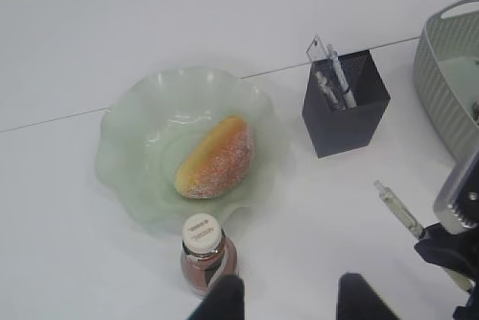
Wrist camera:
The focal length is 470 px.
Since the pen holder at [344, 130] won't move, the bread must go to the right in the image to meet it.
The side of the image the plate at [160, 118] must move toward to reach the pen holder at [344, 130] is the right.
